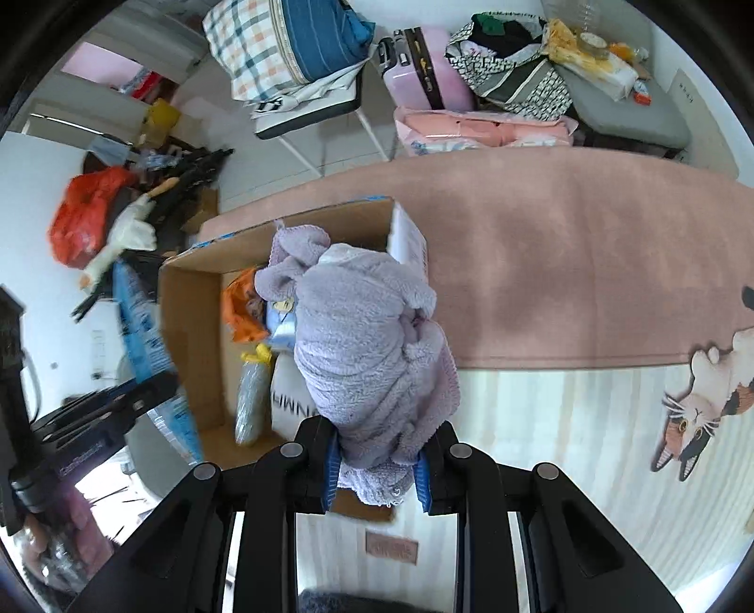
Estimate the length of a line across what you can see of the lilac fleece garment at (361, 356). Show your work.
Physical size: about 4.9 cm
Endpoints: (299, 372), (445, 335)
Size in the image = sqrt((445 - 299)^2 + (372 - 335)^2) = 151 px
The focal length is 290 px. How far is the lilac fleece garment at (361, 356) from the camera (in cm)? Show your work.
Depth = focal length * physical size / size in the image = 290 * 4.9 / 151 = 9.4 cm
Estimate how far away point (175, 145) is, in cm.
136.4
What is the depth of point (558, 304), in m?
0.241
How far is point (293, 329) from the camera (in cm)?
31.5
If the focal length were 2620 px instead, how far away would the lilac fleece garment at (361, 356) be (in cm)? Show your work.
Depth = focal length * physical size / size in the image = 2620 * 4.9 / 151 = 85.0 cm
